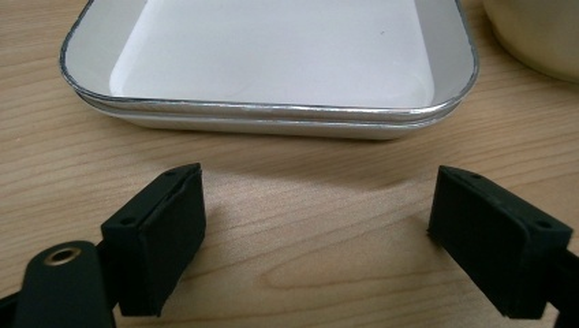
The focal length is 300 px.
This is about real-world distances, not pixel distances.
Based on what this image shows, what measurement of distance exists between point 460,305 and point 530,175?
60mm

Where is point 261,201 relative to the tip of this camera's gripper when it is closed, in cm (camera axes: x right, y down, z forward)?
(-2.0, 0.6, -0.6)

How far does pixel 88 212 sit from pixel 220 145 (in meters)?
0.053

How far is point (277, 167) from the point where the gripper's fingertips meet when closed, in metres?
0.015

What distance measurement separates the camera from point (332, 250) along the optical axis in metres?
0.099

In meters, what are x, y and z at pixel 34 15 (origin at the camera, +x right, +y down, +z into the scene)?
(-0.135, -0.079, 0.156)

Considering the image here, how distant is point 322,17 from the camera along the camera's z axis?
0.480 feet

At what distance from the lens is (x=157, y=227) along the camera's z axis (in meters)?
0.065

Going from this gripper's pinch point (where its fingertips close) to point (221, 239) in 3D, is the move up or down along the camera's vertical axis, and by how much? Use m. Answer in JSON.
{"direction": "down", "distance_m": 0.018}

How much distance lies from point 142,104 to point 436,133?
0.112m

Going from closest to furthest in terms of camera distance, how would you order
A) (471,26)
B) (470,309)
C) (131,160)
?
(470,309) → (131,160) → (471,26)

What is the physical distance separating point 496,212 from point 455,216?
0.046ft

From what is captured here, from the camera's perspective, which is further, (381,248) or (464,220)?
(381,248)

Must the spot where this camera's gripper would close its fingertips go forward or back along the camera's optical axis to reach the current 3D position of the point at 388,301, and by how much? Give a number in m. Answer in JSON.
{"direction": "back", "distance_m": 0.021}

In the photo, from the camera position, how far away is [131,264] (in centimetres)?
6.1

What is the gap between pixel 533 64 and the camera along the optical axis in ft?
0.444

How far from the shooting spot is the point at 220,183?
11.1cm

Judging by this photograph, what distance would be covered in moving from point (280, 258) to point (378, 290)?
33 mm

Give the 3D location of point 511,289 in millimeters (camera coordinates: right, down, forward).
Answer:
(47, 26, 62)

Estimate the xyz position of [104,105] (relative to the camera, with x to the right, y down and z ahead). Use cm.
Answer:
(-6.3, -2.0, 9.9)

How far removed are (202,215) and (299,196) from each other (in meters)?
0.035

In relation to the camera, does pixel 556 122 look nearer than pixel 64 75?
No

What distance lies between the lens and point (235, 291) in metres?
0.094

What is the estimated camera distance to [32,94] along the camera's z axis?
13.1 cm

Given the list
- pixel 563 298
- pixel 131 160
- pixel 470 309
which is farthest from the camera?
pixel 131 160

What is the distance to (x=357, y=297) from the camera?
93 mm

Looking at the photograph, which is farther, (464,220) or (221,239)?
(221,239)
